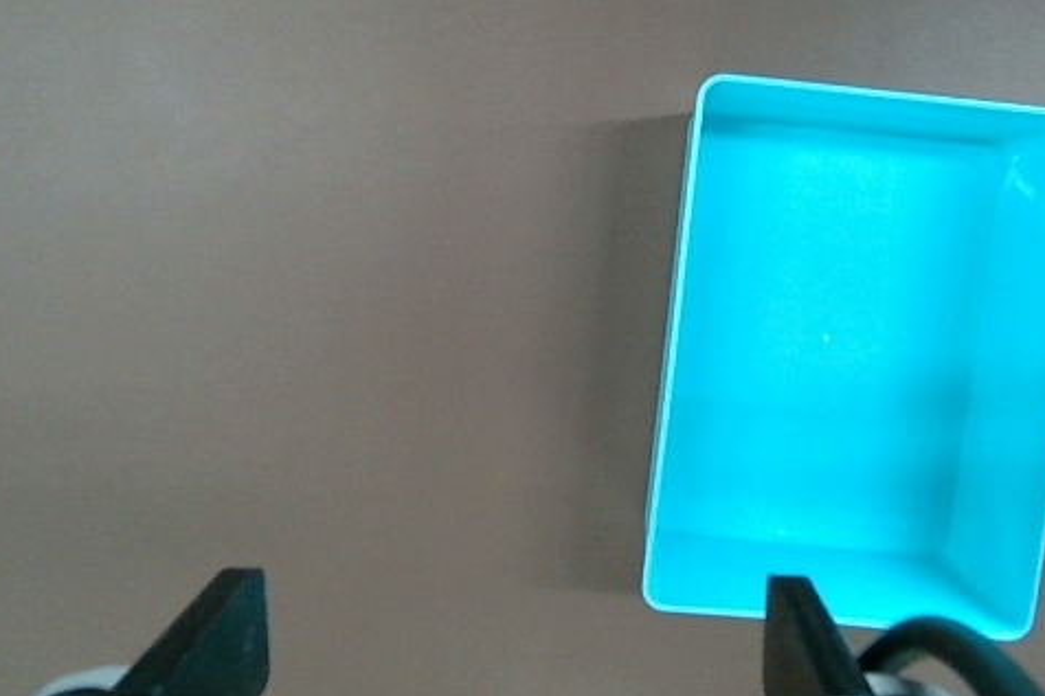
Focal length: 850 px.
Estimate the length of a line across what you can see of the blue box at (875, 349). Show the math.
Actual size ≈ 31.8 cm
Edges: (846, 621), (904, 95)
Size in the image = √((904 − 846)² + (621 − 95)²) = 529 px
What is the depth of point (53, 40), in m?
0.576
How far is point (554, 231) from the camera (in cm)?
58.9
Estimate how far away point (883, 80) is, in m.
0.579
